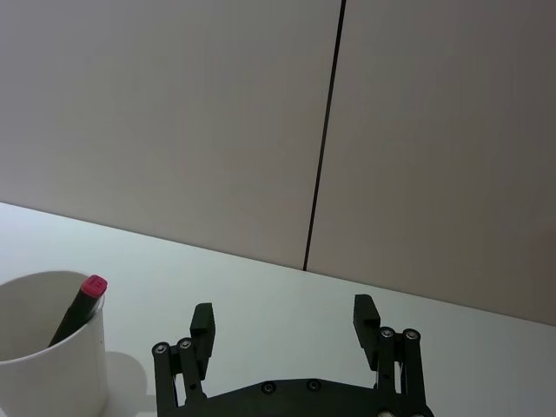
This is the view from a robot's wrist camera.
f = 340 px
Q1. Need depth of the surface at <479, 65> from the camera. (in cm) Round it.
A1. The distance from the camera to the surface at <479, 65> is 31 centimetres.

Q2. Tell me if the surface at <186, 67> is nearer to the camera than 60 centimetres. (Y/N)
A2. Y.

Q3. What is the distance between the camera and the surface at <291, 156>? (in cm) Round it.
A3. In this image, the depth of the surface at <291, 156> is roughly 40 centimetres.

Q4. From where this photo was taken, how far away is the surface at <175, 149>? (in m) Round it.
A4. The depth of the surface at <175, 149> is 0.43 metres.

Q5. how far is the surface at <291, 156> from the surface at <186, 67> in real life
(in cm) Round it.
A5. The straight-line distance between the surface at <186, 67> and the surface at <291, 156> is 15 centimetres.

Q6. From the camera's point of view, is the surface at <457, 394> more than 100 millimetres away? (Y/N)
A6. Y.

